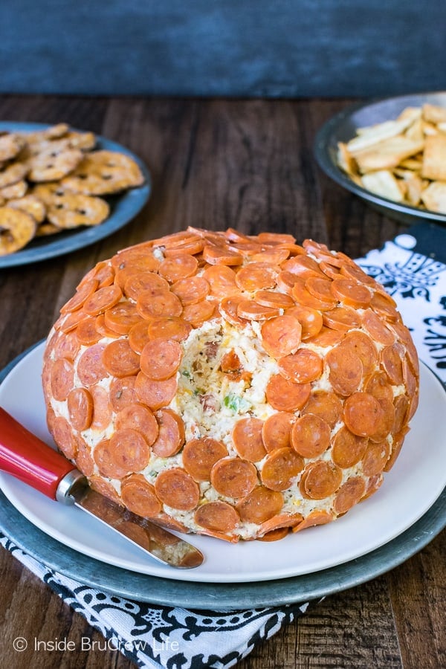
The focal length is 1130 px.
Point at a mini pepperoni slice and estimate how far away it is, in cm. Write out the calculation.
Position in the image: (122, 454)
Opposite edges: (97, 464), (147, 444)
Apparent span = √((147 − 97)² + (464 − 444)²) = 54 px
Physical span ≈ 2.3 cm
Distance = focal length × physical span ÷ apparent span = 1130 × 2.3 ÷ 54 = 48.1 cm
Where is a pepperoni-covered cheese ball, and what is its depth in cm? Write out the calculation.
Position in the image: (230, 383)
Opposite edges: (43, 371), (415, 395)
Apparent span = √((415 − 43)² + (395 − 371)²) = 373 px
Physical span ≈ 16.0 cm
Distance = focal length × physical span ÷ apparent span = 1130 × 16.0 ÷ 373 = 48.5 cm
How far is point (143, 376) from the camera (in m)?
0.476
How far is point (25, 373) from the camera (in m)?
0.572
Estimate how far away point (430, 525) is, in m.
0.489
